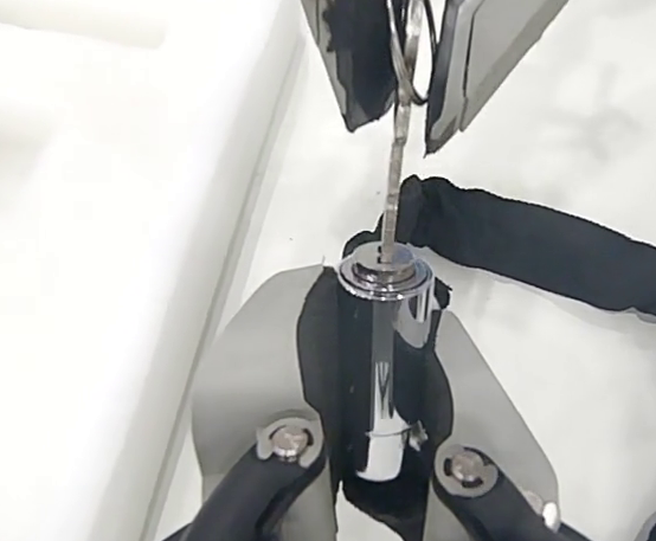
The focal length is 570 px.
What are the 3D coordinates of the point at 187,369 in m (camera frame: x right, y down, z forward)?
(-0.053, 0.038, 0.216)

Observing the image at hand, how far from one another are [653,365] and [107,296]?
8.62 inches

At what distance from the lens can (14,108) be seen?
0.25m

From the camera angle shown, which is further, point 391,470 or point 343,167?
point 343,167

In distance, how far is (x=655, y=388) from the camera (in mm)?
221

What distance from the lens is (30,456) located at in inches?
7.03

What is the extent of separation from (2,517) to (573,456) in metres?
0.20

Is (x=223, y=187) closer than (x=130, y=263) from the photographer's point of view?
No

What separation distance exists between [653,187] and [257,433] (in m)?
0.27

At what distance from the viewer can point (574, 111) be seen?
0.30m

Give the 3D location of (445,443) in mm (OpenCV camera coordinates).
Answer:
(18, 27, 86)

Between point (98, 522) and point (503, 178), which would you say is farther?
point (503, 178)

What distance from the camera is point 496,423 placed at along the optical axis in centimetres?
8.9

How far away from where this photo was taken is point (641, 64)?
12.47 inches

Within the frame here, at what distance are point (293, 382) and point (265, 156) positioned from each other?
0.682 ft

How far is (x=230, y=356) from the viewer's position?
9.4 cm

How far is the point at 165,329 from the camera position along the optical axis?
0.652ft
